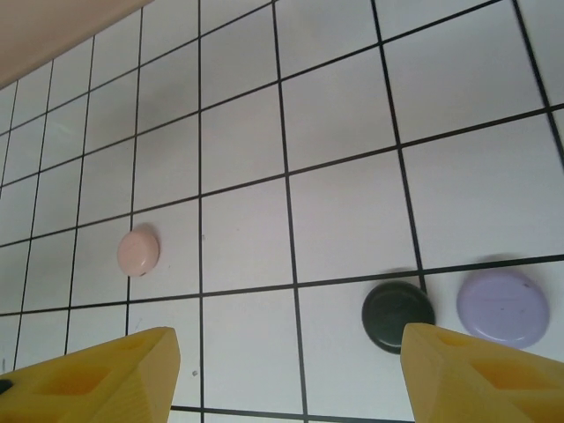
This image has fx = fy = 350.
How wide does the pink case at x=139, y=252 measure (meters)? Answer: I'd put it at 0.046 meters.
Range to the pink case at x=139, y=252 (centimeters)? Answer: 36.1 centimeters, roughly.
